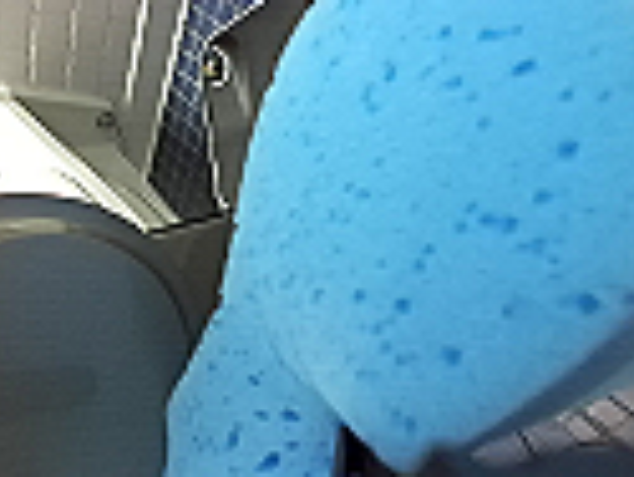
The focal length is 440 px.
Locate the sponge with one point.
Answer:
[459,230]

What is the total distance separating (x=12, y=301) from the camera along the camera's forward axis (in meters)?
0.122

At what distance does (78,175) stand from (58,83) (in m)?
0.295

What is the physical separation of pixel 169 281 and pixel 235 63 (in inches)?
21.35

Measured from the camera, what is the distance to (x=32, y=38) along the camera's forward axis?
2.820 ft

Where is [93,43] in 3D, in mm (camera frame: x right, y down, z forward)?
(-482, -422, 940)

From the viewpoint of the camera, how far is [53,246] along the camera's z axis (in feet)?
0.429

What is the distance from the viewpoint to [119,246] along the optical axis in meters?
0.148

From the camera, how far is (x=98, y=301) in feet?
0.466

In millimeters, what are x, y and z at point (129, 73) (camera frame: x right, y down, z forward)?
(-442, -388, 1029)

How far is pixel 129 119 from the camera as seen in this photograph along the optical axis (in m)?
1.079

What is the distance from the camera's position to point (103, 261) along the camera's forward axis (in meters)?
0.143

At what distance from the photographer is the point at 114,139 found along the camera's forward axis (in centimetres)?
106.8
